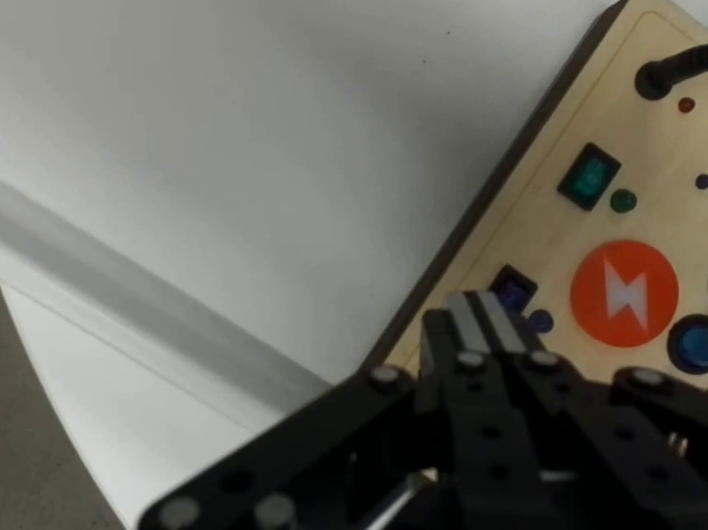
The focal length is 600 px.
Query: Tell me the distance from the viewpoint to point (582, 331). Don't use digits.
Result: twenty-two centimetres
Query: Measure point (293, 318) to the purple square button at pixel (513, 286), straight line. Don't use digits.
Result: nine centimetres
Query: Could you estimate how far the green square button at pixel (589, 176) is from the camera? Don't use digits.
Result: twenty-two centimetres
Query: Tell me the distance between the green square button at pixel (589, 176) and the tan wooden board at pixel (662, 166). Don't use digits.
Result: three centimetres
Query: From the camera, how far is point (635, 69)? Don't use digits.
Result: twenty-two centimetres
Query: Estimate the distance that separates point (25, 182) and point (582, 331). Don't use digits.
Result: twenty-two centimetres
